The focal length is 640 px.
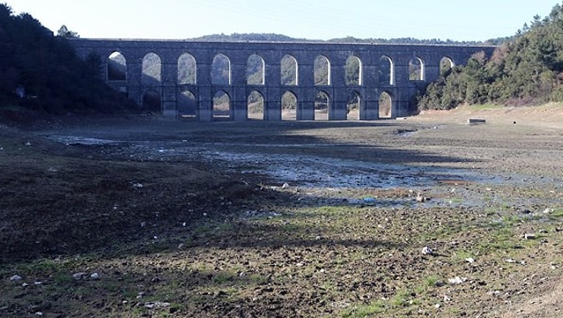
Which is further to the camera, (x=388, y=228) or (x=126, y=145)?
(x=126, y=145)

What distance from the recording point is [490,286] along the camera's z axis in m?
6.85

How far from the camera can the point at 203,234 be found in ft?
31.9

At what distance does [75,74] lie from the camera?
59.0 metres

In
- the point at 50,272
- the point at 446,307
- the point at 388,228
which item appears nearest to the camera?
the point at 446,307

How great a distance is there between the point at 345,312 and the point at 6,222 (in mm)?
5371

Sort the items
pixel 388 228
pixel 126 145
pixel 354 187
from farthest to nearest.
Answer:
pixel 126 145, pixel 354 187, pixel 388 228

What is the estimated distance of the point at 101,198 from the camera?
448 inches

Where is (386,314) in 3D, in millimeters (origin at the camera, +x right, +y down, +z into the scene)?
(982, 1451, 6005)

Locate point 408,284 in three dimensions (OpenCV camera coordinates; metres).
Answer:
(1.38, 1.37, 7.00)

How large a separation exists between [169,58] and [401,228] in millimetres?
72235

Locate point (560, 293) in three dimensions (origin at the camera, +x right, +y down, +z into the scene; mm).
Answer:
(2623, 1270, 6055)

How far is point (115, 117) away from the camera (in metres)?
57.8

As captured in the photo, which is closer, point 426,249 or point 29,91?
point 426,249

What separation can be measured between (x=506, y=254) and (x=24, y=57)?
4457cm

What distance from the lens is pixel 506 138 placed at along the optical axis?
34115 millimetres

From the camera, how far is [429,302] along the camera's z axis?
20.8 ft

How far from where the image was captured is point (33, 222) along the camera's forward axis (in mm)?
9200

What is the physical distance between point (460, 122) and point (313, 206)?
4955cm

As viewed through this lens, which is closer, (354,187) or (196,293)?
(196,293)

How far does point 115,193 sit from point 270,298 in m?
6.25

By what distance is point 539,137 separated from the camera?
33939mm

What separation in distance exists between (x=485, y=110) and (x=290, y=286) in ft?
206
